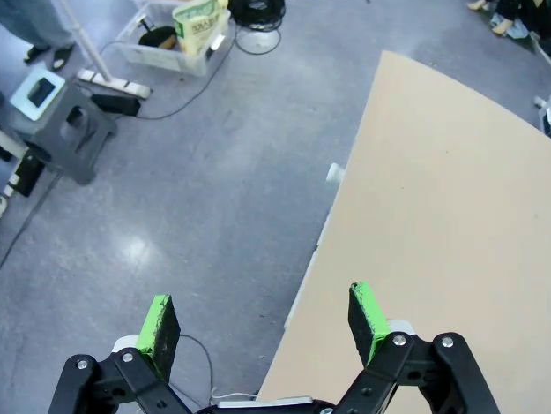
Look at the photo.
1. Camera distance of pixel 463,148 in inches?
approx. 16.0 in
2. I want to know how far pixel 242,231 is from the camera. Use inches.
approx. 50.8 in
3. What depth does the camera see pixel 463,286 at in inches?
approx. 13.9 in
